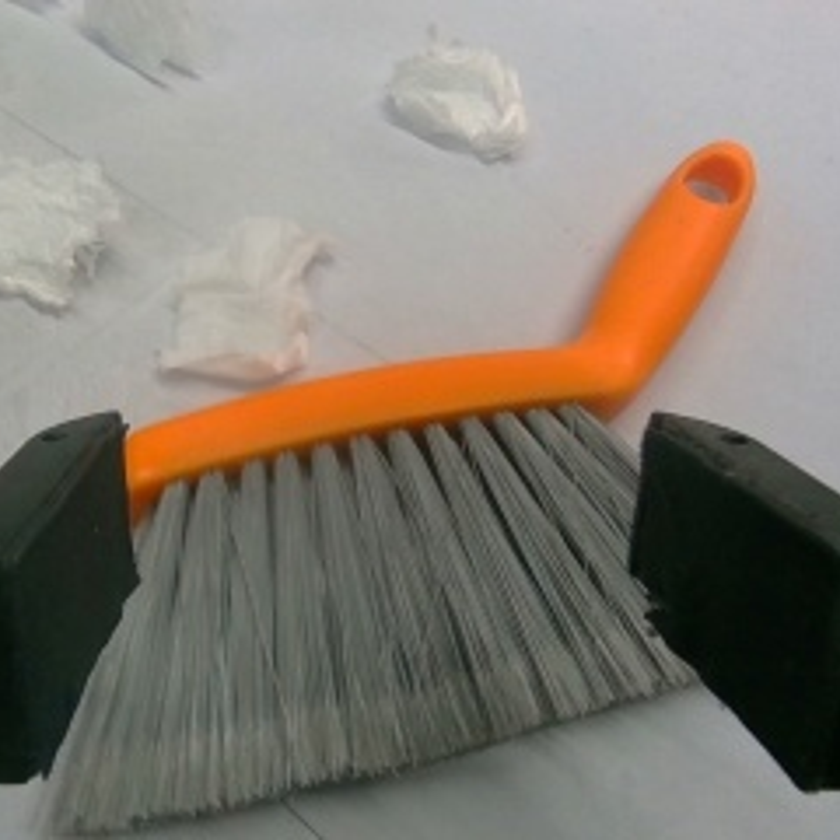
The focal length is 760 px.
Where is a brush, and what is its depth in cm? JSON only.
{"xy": [383, 607], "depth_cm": 13.3}
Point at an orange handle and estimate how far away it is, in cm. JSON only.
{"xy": [404, 393], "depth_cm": 16.5}
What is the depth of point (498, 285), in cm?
20.7
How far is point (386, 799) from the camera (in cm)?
13.6
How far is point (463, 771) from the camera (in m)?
0.14
